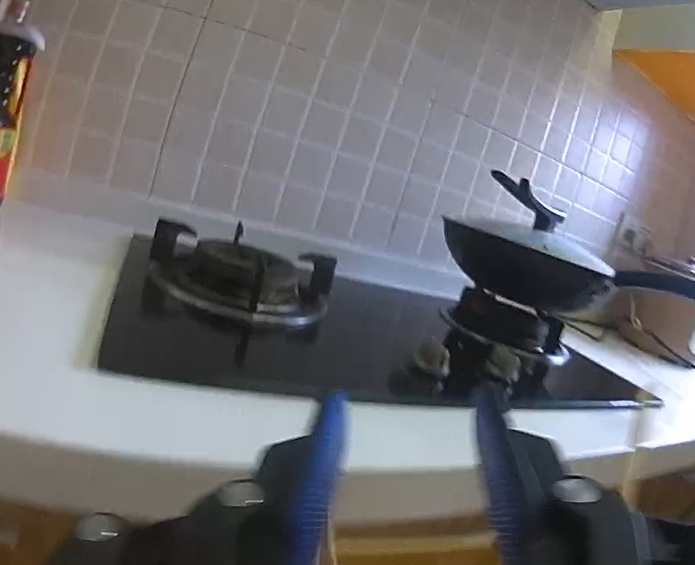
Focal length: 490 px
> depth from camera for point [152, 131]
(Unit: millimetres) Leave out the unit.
727
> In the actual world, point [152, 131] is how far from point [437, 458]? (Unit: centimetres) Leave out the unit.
66.3
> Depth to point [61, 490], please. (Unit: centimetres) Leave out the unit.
23.1
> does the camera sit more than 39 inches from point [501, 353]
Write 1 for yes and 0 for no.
0
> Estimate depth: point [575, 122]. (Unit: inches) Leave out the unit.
39.6
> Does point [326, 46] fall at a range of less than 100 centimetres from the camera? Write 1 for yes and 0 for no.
1
